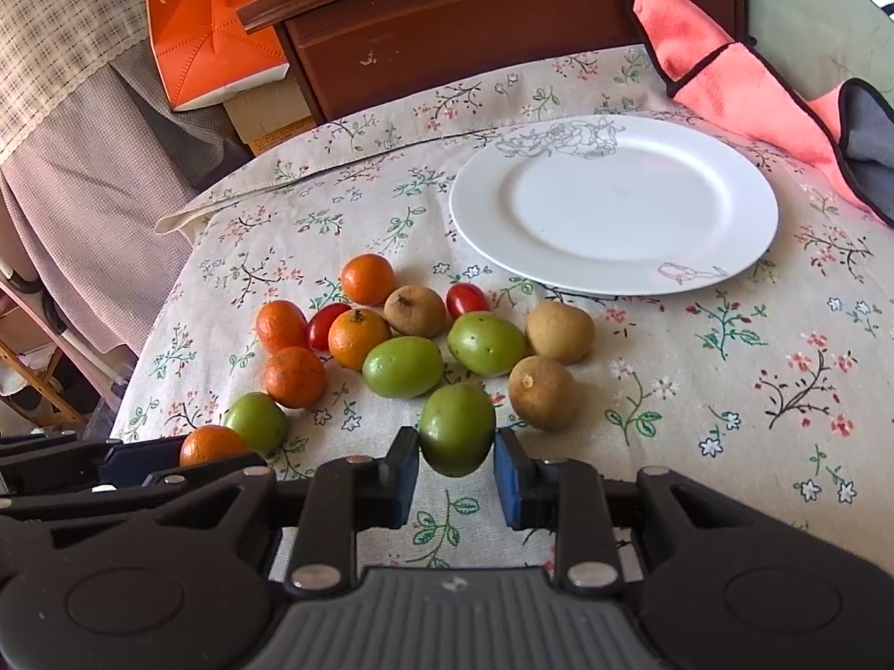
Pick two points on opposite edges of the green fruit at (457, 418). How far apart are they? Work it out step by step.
Physical size ≈ 3.0 cm
Opposite edges: (457, 383), (457, 477)
Apparent size = 477 - 383 = 94 px
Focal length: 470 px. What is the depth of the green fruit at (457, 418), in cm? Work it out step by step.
Distance from the camera = focal length · physical size / apparent size = 470 · 3.0 / 94 = 15.0 cm
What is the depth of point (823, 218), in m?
0.229
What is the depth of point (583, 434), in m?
0.178
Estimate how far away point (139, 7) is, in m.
0.385
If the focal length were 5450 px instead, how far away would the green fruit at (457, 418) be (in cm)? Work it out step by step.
Distance from the camera = focal length · physical size / apparent size = 5450 · 3.0 / 94 = 173.9 cm
